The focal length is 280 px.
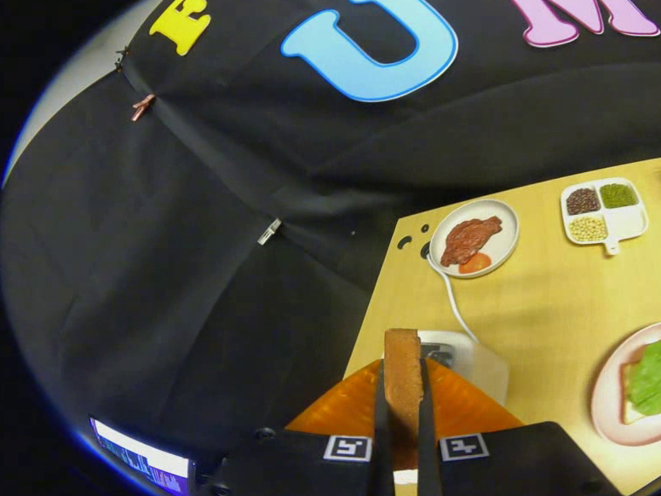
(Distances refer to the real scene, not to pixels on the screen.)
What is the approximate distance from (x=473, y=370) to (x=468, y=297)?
276 mm

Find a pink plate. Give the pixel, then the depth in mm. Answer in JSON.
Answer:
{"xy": [608, 412], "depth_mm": 144}

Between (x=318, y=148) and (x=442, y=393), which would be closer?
(x=442, y=393)

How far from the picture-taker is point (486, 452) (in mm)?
47

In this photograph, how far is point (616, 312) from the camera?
227 mm

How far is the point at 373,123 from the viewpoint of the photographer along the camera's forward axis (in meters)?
0.576

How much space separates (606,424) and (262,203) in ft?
3.369

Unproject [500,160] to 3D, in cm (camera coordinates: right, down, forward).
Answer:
(37.3, -23.7, 52.2)

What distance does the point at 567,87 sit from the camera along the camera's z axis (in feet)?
0.958

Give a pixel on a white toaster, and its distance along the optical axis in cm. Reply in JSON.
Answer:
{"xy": [476, 360], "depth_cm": 22.9}

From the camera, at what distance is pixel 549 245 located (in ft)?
1.278

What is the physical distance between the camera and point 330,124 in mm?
622

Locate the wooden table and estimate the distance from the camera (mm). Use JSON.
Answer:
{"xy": [621, 292], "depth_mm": 233}

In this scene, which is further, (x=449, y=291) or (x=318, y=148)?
(x=318, y=148)

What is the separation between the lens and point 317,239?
0.990m

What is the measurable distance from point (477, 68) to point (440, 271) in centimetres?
47.9

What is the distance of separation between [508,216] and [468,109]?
0.903 ft

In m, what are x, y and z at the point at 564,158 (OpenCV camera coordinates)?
(0.496, -0.241, 0.425)

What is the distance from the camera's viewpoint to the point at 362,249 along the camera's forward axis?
1.023 m

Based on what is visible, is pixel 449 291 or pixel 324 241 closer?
pixel 449 291
